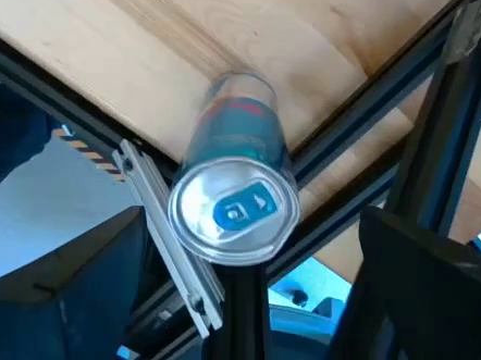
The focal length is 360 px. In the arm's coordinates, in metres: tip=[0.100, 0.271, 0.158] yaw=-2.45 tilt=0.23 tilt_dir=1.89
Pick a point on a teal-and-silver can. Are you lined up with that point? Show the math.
Teal-and-silver can: pixel (236, 190)
Going straight down, the gripper lands at: (259, 179)
Offset right in the picture ≈ -0.008 m
Offset up in the picture ≈ -0.005 m
Picture right, in the arm's axes = (cos(yaw), sin(yaw)) = (cos(-2.45), sin(-2.45)) = (-0.770, -0.638)
Picture up, in the arm's axes = (-sin(yaw), cos(yaw)) = (0.638, -0.770)
Move = offset right × picture right + offset up × picture up = -0.008 × (-0.770, -0.638) + (-0.005) × (0.638, -0.770) = (0.003, 0.009) m
Goal = tip + move = (0.100, 0.271) + (0.003, 0.009) = (0.103, 0.280) m
Length of the move = √(0.003² + 0.009²) = 0.009 m
Lined up (within 0.02 m)? 0.009 < 0.02, so yes
